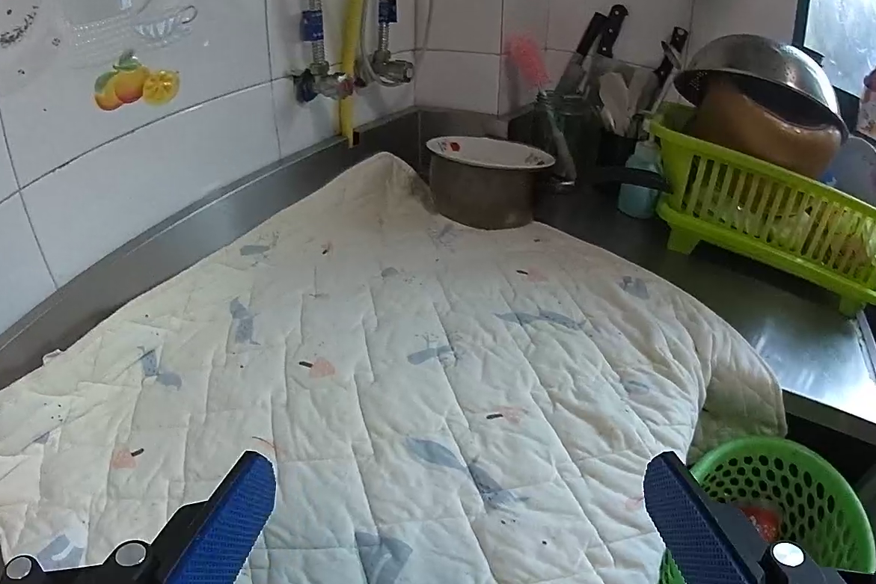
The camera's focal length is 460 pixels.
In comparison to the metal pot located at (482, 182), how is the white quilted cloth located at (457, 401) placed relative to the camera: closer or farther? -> closer
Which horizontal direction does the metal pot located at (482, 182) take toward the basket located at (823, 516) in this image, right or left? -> right
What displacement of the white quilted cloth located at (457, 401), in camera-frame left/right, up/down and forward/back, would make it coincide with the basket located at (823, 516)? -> 0.433 m right, 0.162 m down, 0.002 m back
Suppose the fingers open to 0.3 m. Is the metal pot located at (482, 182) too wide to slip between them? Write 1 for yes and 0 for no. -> 0
